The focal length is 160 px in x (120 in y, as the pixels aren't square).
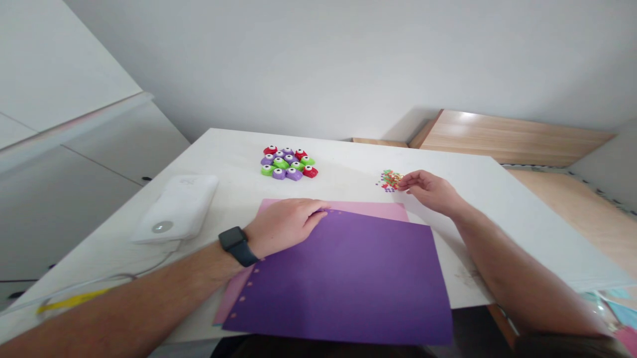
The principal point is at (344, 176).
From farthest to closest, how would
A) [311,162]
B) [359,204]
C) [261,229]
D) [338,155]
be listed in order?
[338,155] > [311,162] > [359,204] > [261,229]

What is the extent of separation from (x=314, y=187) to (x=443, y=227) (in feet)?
0.990

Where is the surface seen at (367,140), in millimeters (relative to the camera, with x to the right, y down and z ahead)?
(154, -324, 1055)

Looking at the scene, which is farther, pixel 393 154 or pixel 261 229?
pixel 393 154

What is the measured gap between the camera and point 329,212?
11.93 inches

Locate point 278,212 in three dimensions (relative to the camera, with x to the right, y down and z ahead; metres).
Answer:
(-0.092, 0.067, 0.215)

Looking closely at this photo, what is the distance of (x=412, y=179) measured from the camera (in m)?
0.356

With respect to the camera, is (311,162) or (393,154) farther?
(393,154)

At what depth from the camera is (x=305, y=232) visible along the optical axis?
239mm

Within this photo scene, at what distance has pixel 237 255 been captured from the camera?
6.99 inches

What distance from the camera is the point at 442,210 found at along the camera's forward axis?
0.282 meters

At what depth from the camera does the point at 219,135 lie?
417 millimetres

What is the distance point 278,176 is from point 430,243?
14.07 inches

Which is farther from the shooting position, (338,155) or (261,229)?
(338,155)

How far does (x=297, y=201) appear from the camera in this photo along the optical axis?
238 millimetres

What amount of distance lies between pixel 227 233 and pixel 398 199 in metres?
0.326

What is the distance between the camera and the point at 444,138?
3.158ft

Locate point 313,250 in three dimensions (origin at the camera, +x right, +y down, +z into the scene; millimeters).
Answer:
(-51, 160, 253)

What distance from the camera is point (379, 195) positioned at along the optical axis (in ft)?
1.213

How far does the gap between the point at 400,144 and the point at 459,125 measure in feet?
1.175

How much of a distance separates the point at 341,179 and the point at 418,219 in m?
0.208

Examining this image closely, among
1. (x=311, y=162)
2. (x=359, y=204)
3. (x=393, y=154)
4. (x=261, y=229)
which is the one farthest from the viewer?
(x=393, y=154)

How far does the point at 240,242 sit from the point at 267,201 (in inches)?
5.13
